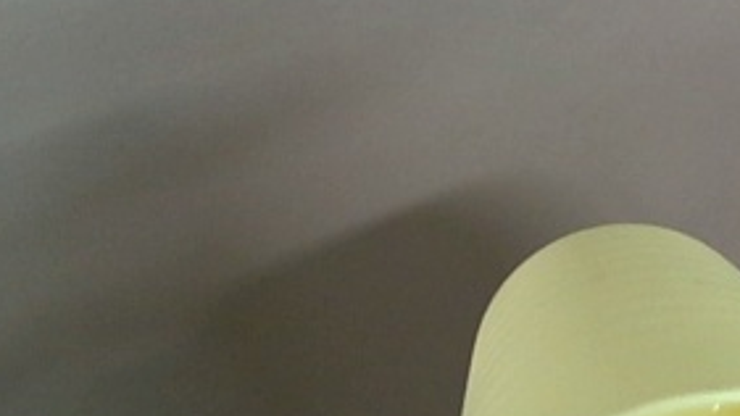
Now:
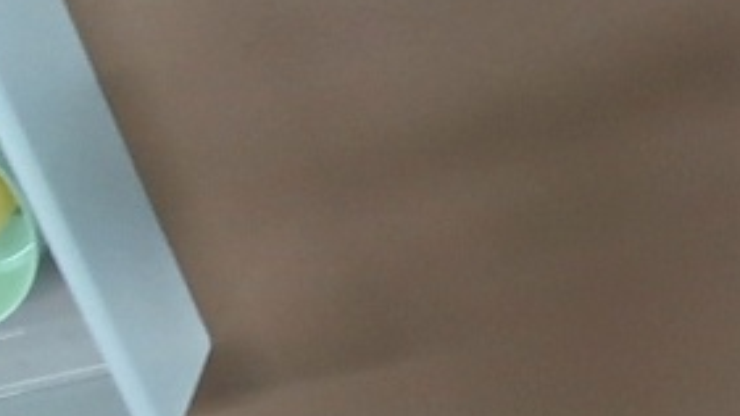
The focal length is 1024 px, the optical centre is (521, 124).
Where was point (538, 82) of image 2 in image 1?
out of view
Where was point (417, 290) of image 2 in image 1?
out of view
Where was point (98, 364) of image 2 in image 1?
out of view
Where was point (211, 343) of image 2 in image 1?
out of view
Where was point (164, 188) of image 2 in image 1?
out of view
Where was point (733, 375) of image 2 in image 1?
out of view
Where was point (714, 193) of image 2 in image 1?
out of view
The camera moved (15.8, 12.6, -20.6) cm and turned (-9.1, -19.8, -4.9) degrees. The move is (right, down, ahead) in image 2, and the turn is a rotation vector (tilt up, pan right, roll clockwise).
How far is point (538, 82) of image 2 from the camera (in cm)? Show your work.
In image 1: out of view, so can't triangulate
Depth by eye ≈ 50.6 cm
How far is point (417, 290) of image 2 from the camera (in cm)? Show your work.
In image 1: out of view, so can't triangulate
Depth by eye ≈ 55.3 cm
